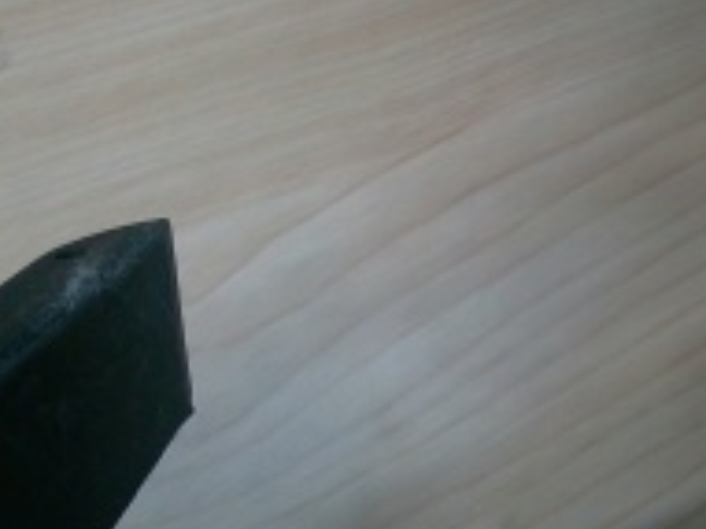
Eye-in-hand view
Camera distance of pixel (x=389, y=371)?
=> 13.7 centimetres
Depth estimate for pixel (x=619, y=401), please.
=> 12.7 centimetres
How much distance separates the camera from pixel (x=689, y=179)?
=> 14.2 centimetres
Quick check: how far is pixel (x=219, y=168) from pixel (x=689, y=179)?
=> 9.0 centimetres
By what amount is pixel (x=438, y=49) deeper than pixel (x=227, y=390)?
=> 2.4 centimetres
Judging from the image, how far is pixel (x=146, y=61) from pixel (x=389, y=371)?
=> 8.8 centimetres
